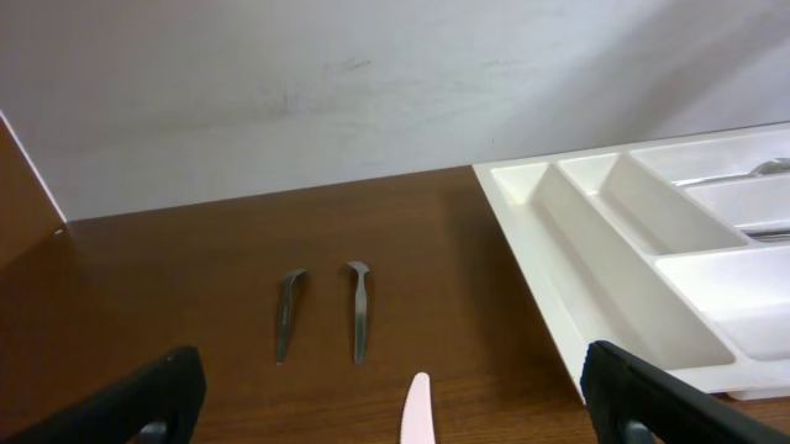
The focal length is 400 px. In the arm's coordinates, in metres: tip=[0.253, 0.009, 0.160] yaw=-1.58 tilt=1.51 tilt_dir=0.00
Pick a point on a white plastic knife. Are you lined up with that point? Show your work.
White plastic knife: pixel (417, 417)
Going straight down, the gripper lands: below the image
Error right in the image ≈ -0.007 m
Error up in the image ≈ 0.103 m
Image right, in the arm's axes = (cos(yaw), sin(yaw)) = (cos(-1.58), sin(-1.58)) = (-0.009, -1.000)
Image up, in the arm's axes = (-sin(yaw), cos(yaw)) = (1.000, -0.009)
Move = error right × image right + error up × image up = -0.007 × (-0.009, -1.000) + 0.103 × (1.000, -0.009) = (0.103, 0.006) m
Goal = tip + move = (0.253, 0.009) + (0.103, 0.006) = (0.356, 0.015) m
Length of the move = √(0.103² + 0.006²) = 0.103 m
Lined up (within 0.02 m)? 0.103 ≥ 0.02, so no
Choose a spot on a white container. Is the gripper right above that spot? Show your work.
White container: pixel (651, 276)
Going straight down, the gripper lands: below the image
Error right in the image ≈ 0.174 m
Error up in the image ≈ 0.173 m
Image right, in the arm's axes = (cos(yaw), sin(yaw)) = (cos(-1.58), sin(-1.58)) = (-0.009, -1.000)
Image up, in the arm's axes = (-sin(yaw), cos(yaw)) = (1.000, -0.009)
Move = error right × image right + error up × image up = 0.174 × (-0.009, -1.000) + 0.173 × (1.000, -0.009) = (0.171, -0.176) m
Goal = tip + move = (0.253, 0.009) + (0.171, -0.176) = (0.424, -0.167) m
Length of the move = √(0.171² + (-0.176)²) = 0.245 m
Lined up (within 0.02 m)? 0.245 ≥ 0.02, so no
